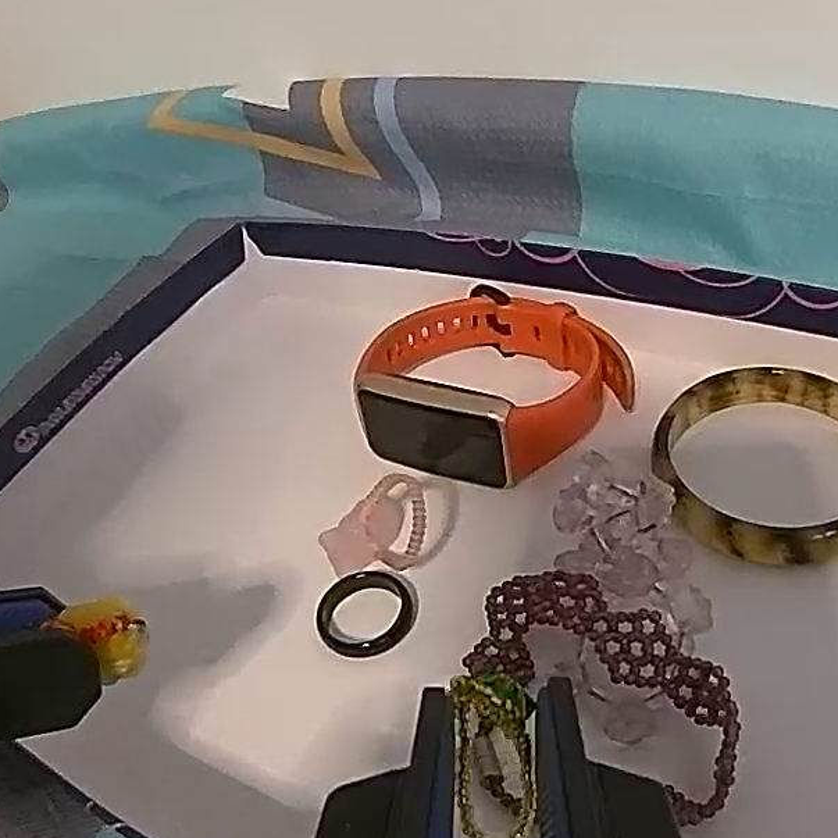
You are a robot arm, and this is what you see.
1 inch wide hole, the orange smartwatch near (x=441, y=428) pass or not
no
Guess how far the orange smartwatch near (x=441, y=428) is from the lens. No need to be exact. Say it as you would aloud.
eight inches
